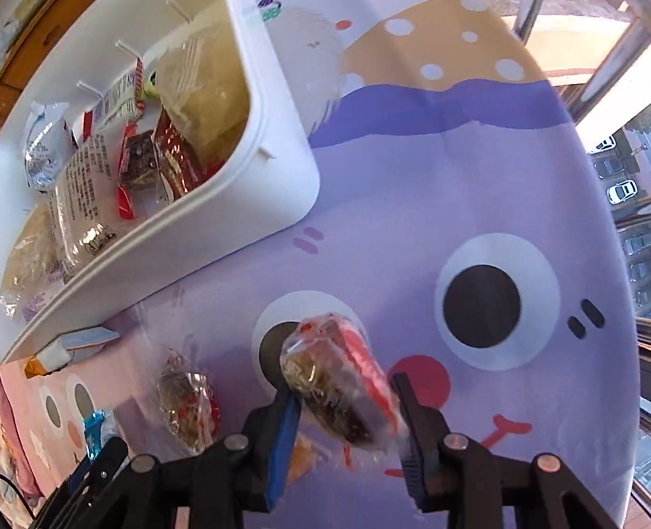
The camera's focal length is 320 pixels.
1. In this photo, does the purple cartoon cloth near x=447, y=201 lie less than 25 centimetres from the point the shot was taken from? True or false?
True
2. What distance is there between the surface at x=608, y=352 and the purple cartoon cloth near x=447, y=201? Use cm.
About 11.9 centimetres
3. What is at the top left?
It is a white plastic bin filled with packaged snacks.
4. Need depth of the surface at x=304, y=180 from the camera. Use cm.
About 13.9 centimetres
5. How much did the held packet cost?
Can't tell from the photo.
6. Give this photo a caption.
A black gripper holds a small wrapped snack above a colorful cartoon-print cloth.
